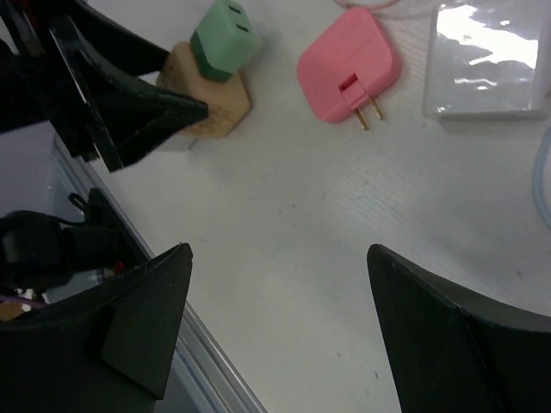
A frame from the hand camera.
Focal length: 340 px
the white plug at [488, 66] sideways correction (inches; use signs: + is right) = 4
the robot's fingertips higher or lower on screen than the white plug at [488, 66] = lower
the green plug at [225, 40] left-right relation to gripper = left
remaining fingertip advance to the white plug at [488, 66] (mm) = 72
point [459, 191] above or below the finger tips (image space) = above
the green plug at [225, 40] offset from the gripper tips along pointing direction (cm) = 16
